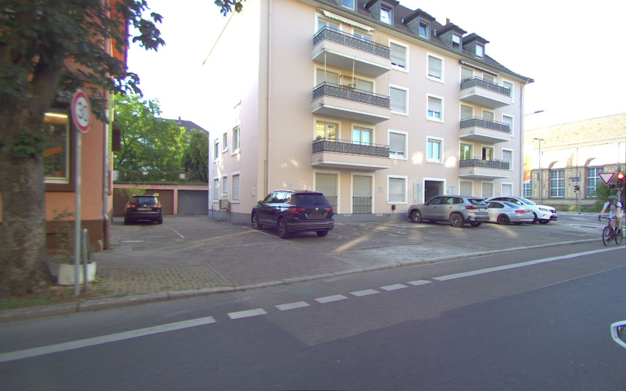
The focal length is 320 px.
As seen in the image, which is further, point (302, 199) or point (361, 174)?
point (361, 174)

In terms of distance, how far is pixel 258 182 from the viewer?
50.2ft

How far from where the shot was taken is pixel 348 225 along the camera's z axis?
1455cm

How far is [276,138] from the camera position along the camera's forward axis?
1574 centimetres

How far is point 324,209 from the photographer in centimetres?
1107

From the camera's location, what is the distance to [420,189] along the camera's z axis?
69.1 ft

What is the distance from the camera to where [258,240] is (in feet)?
33.2

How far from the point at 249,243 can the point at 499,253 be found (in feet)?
24.2

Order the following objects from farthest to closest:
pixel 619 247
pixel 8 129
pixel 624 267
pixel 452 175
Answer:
1. pixel 452 175
2. pixel 619 247
3. pixel 624 267
4. pixel 8 129

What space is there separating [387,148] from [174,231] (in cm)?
1304

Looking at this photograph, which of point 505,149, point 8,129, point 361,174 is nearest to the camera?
point 8,129

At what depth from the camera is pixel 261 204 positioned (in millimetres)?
13037

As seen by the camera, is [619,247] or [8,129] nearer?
[8,129]

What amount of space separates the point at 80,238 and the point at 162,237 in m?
5.36

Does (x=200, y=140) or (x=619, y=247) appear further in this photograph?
(x=200, y=140)

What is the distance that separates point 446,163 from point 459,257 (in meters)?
15.3

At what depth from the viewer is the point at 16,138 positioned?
4585 mm

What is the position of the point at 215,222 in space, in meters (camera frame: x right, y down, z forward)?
(-4.86, 1.15, 15.52)

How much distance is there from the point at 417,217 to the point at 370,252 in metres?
11.0

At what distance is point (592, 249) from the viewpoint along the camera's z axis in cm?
1000

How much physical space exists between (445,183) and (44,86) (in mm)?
21869

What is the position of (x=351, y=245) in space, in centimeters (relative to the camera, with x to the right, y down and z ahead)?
(111, 138, 976)

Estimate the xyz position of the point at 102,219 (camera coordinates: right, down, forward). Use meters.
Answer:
(-5.47, 0.54, 8.25)
